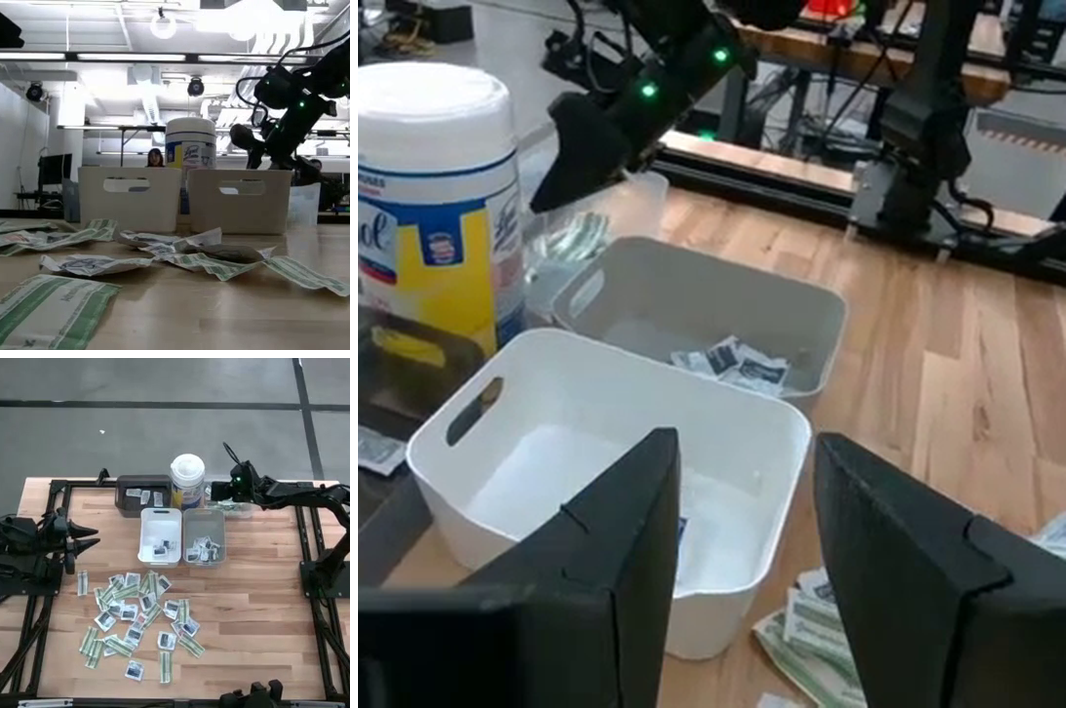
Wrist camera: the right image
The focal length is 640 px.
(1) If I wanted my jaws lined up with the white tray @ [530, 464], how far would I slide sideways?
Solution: Left: 122 mm.
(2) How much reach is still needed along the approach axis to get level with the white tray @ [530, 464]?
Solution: 273 mm.
